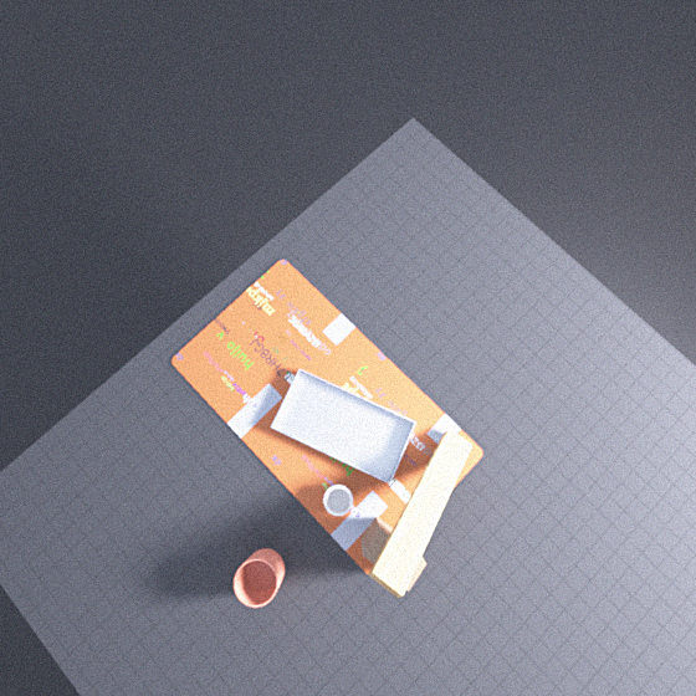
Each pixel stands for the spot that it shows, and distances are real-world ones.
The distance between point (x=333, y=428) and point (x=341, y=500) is 11 cm.
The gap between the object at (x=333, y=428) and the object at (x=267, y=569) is 16 cm.
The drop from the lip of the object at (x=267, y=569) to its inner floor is 6 cm.
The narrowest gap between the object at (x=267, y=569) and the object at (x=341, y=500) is 10 cm.
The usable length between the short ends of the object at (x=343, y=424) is 19 cm.
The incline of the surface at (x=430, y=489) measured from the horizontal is 31 deg.
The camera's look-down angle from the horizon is 78 deg.
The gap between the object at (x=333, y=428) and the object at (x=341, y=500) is 3 cm.
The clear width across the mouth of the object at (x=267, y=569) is 5 cm.
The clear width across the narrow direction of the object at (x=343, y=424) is 9 cm.
